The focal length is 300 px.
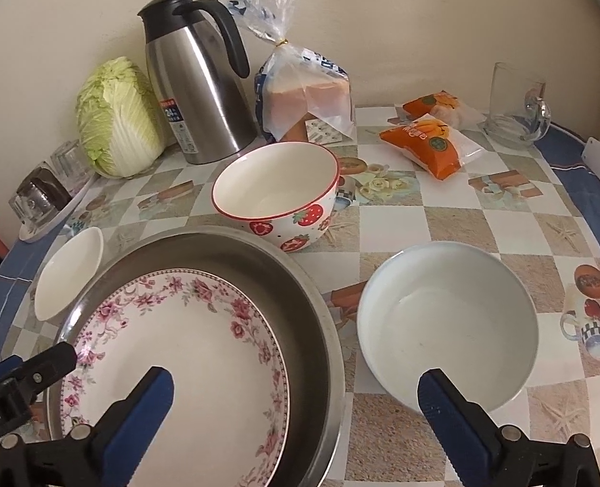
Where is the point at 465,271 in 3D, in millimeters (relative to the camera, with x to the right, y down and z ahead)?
(114, 16, 180)

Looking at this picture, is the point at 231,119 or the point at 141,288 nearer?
the point at 141,288

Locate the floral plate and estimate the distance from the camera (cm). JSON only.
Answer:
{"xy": [182, 391], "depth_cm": 17.4}

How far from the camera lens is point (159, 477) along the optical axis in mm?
130

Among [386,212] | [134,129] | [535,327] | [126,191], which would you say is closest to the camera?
[535,327]

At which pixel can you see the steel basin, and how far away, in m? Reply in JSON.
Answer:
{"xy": [312, 319], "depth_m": 0.159}

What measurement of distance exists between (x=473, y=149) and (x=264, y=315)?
1.005ft

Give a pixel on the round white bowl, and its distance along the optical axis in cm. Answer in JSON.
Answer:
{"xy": [446, 324], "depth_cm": 18.1}

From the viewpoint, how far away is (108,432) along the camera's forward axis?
56mm

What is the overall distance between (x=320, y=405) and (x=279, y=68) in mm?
358

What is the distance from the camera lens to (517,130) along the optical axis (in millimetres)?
331

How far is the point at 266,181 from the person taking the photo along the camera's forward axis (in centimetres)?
30.4

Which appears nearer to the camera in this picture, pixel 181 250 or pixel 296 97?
pixel 181 250

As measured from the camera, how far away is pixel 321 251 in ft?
0.881

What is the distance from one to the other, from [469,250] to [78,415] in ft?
1.021

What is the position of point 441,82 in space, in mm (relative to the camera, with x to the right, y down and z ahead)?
(242, -288, 416)

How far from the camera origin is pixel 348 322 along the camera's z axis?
0.217m

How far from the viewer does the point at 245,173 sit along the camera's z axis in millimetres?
290

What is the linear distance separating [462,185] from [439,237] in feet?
0.301

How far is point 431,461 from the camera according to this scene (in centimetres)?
13.6
